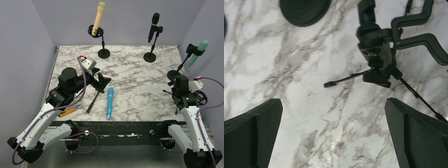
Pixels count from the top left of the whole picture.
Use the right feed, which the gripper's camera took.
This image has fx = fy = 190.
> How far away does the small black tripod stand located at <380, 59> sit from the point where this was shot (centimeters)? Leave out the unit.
20.5
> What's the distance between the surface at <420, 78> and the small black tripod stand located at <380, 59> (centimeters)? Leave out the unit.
11.2
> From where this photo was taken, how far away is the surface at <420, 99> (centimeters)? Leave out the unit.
27.9
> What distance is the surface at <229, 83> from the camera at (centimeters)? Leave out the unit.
41.3
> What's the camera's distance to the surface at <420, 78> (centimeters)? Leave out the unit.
28.0
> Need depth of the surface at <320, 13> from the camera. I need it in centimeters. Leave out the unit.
33.4
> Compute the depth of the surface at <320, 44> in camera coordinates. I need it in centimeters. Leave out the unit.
34.1
